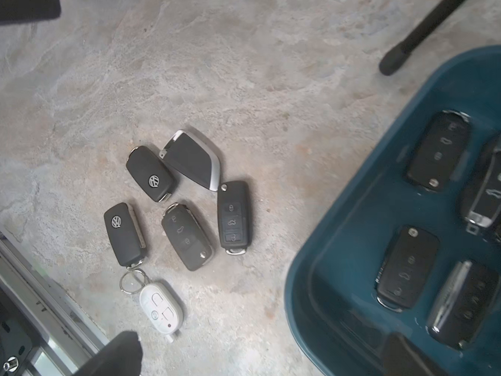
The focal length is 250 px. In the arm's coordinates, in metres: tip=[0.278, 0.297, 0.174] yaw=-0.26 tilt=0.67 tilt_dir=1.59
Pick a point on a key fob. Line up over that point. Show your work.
Key fob: pixel (185, 234)
Where the gripper would land: (288, 293)
Offset right in the picture ~ -0.113 m
Offset up in the picture ~ 0.042 m
Picture right, in the arm's axes = (cos(yaw), sin(yaw)) = (cos(-0.26), sin(-0.26)) = (0.966, -0.257)
Picture up, in the arm's axes = (-sin(yaw), cos(yaw)) = (0.257, 0.966)
Move = offset right * picture right + offset up * picture up = -0.113 * (0.966, -0.257) + 0.042 * (0.257, 0.966) = (-0.098, 0.070) m
Target = tip + move = (0.278, 0.297) + (-0.098, 0.070) = (0.180, 0.367) m
Length of the move = sqrt((-0.098)**2 + 0.070**2) = 0.120 m
Lined up before the move (within 0.02 m)? 0.120 >= 0.02, so no
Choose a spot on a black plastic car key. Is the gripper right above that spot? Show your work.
Black plastic car key: pixel (438, 152)
Where the gripper would land: (288, 293)
Offset right in the picture ~ 0.125 m
Offset up in the picture ~ 0.106 m
Picture right, in the arm's axes = (cos(yaw), sin(yaw)) = (cos(-0.26), sin(-0.26)) = (0.966, -0.257)
Picture up, in the arm's axes = (-sin(yaw), cos(yaw)) = (0.257, 0.966)
Move = offset right * picture right + offset up * picture up = 0.125 * (0.966, -0.257) + 0.106 * (0.257, 0.966) = (0.148, 0.070) m
Target = tip + move = (0.278, 0.297) + (0.148, 0.070) = (0.426, 0.367) m
Length of the move = sqrt(0.148**2 + 0.070**2) = 0.164 m
Lined up (within 0.02 m)? 0.164 >= 0.02, so no
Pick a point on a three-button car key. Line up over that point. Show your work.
Three-button car key: pixel (410, 254)
Where the gripper would land: (288, 293)
Offset right in the picture ~ 0.098 m
Offset up in the picture ~ 0.025 m
Picture right, in the arm's axes = (cos(yaw), sin(yaw)) = (cos(-0.26), sin(-0.26)) = (0.966, -0.257)
Picture up, in the arm's axes = (-sin(yaw), cos(yaw)) = (0.257, 0.966)
Move = offset right * picture right + offset up * picture up = 0.098 * (0.966, -0.257) + 0.025 * (0.257, 0.966) = (0.101, -0.001) m
Target = tip + move = (0.278, 0.297) + (0.101, -0.001) = (0.379, 0.296) m
Length of the move = sqrt(0.101**2 + (-0.001)**2) = 0.101 m
Lined up before the move (within 0.02 m)? 0.101 >= 0.02, so no
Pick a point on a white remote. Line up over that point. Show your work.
White remote: pixel (158, 303)
Where the gripper would land: (288, 293)
Offset right in the picture ~ -0.145 m
Offset up in the picture ~ -0.024 m
Picture right, in the arm's axes = (cos(yaw), sin(yaw)) = (cos(-0.26), sin(-0.26)) = (0.966, -0.257)
Picture up, in the arm's axes = (-sin(yaw), cos(yaw)) = (0.257, 0.966)
Move = offset right * picture right + offset up * picture up = -0.145 * (0.966, -0.257) + (-0.024) * (0.257, 0.966) = (-0.146, 0.014) m
Target = tip + move = (0.278, 0.297) + (-0.146, 0.014) = (0.132, 0.311) m
Length of the move = sqrt((-0.146)**2 + 0.014**2) = 0.147 m
Lined up before the move (within 0.02 m)? 0.147 >= 0.02, so no
